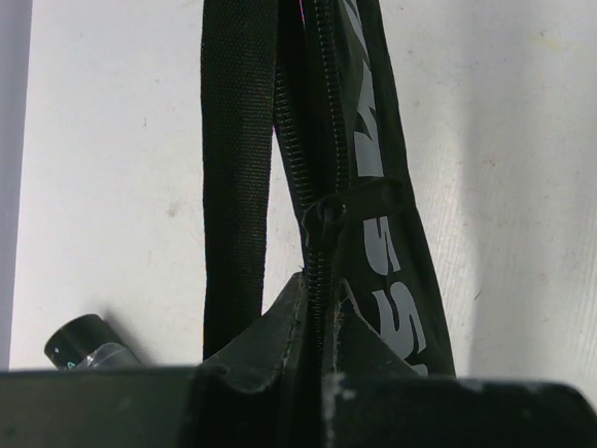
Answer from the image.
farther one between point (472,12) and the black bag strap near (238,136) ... Point (472,12).
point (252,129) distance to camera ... 116 millimeters.
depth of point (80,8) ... 547 millimeters.
